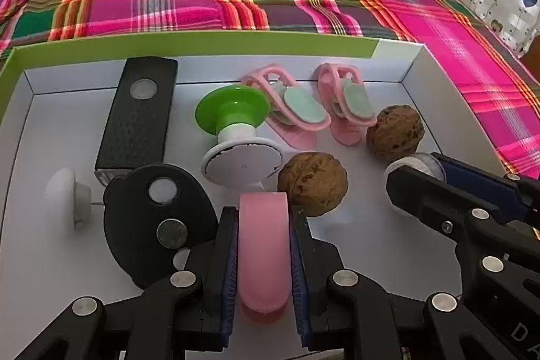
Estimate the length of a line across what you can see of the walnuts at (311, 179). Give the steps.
True size ≈ 2.7 cm
Edges: (291, 158), (337, 205)
Apparent size = √((337 − 291)² + (205 − 158)²) = 66 px
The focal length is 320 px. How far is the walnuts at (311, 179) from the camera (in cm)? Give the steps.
Depth = focal length × true size / apparent size = 320 × 2.7 / 66 = 13.1 cm
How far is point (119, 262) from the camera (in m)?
0.096
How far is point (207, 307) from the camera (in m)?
0.071
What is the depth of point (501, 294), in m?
0.058
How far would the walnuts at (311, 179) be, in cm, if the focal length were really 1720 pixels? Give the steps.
Depth = focal length × true size / apparent size = 1720 × 2.7 / 66 = 70.4 cm
